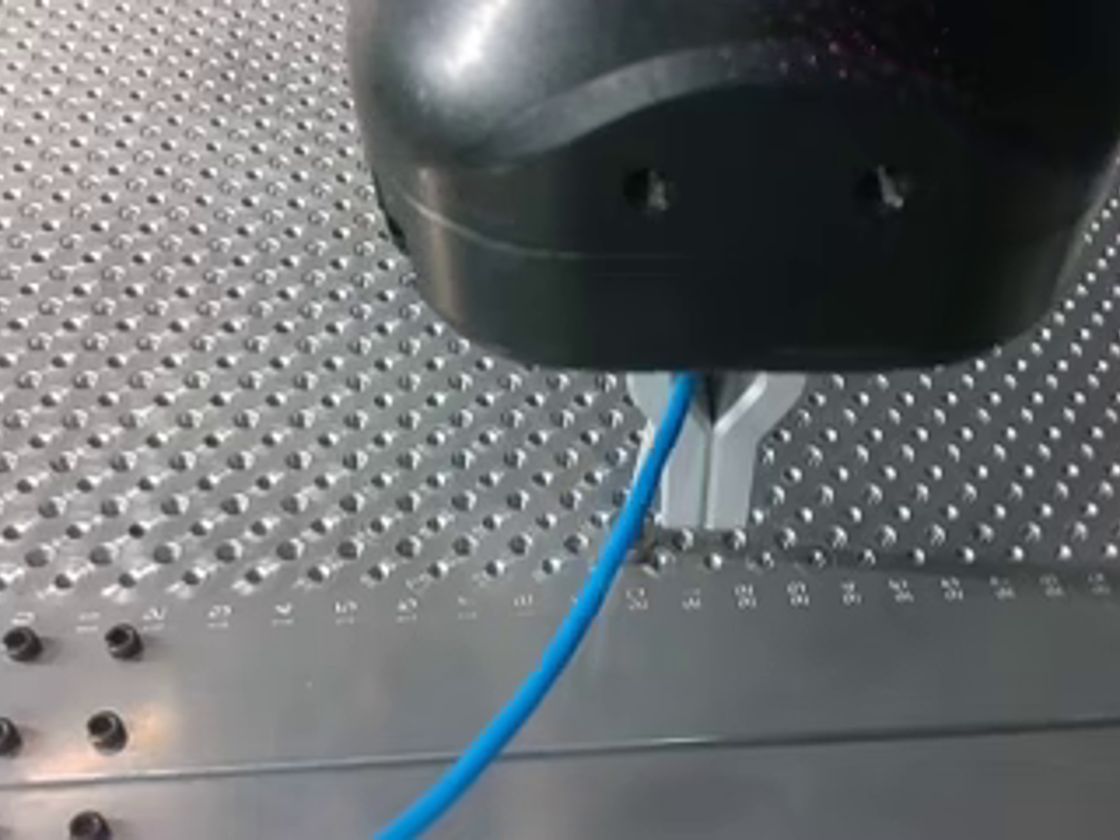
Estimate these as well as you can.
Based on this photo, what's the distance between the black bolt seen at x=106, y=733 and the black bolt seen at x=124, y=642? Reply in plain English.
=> distance from the black bolt seen at x=106, y=733 to the black bolt seen at x=124, y=642 is roughly 2.9 centimetres
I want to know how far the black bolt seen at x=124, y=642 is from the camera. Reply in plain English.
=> Measured from the camera, the black bolt seen at x=124, y=642 is 33.5 centimetres away.
